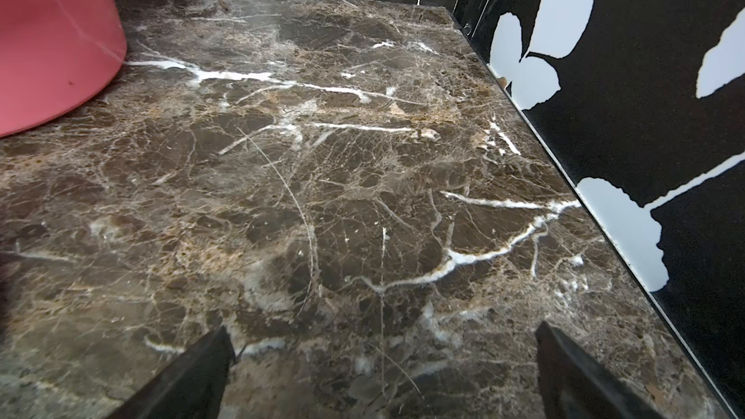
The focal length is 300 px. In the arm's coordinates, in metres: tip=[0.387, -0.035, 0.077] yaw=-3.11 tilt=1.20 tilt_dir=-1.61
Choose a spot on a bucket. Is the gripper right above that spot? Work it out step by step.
Bucket: pixel (37, 41)
Going straight down, the gripper lands at: (351, 384)
Gap right in the picture ≈ -0.183 m
Gap up in the picture ≈ 0.125 m
Picture right, in the arm's axes = (cos(yaw), sin(yaw)) = (cos(-3.11), sin(-3.11)) = (-1.000, -0.032)
Picture up, in the arm's axes = (-sin(yaw), cos(yaw)) = (0.032, -1.000)
Move = gap right · picture right + gap up · picture up = -0.183 · (-1.000, -0.032) + 0.125 · (0.032, -1.000) = (0.187, -0.119) m
New position = tip + move = (0.387, -0.035) + (0.187, -0.119) = (0.574, -0.154) m
Length of the move = √(0.187² + (-0.119)²) = 0.222 m
Lined up (within 0.02 m)? 0.222 ≥ 0.02, so no
